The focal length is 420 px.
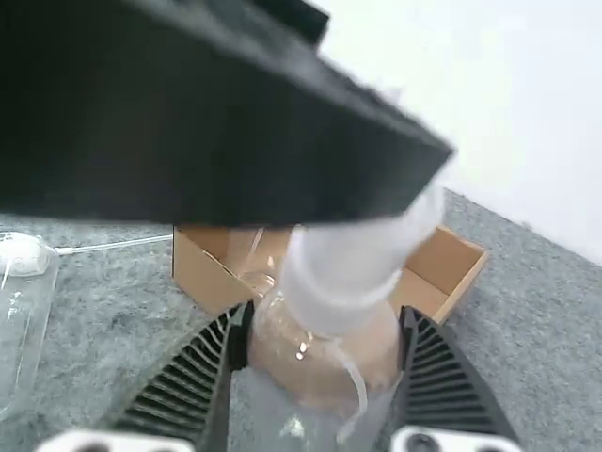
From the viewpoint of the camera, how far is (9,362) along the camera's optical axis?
0.728ft

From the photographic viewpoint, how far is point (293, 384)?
11.1cm

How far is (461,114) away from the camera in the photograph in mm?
433

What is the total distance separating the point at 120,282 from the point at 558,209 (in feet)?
1.31

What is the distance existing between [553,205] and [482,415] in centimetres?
40.3

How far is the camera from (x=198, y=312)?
27.4 centimetres

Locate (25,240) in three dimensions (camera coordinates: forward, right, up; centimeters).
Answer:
(27.3, -18.2, -0.9)

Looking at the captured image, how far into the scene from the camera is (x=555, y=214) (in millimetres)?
424

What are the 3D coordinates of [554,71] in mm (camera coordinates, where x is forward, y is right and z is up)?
(375, 215, 137)

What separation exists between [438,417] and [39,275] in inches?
10.55

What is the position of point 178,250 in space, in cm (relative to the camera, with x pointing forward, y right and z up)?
(26.5, -8.3, -1.4)

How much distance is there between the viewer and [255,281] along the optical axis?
0.30 metres

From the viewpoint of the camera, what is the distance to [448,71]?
0.42 m

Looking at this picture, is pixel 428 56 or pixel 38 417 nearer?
pixel 38 417

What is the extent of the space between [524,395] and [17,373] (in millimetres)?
302

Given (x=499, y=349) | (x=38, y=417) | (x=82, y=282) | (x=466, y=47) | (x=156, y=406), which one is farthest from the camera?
(x=466, y=47)

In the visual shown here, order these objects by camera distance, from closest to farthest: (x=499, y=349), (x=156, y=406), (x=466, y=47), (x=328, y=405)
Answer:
(x=156, y=406), (x=328, y=405), (x=499, y=349), (x=466, y=47)

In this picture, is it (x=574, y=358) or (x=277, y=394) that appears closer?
(x=277, y=394)

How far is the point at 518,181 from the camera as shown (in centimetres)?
43.1

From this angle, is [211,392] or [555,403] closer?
[211,392]

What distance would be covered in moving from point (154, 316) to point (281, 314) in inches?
7.06

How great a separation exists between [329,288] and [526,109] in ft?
1.25

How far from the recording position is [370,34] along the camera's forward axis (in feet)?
1.47
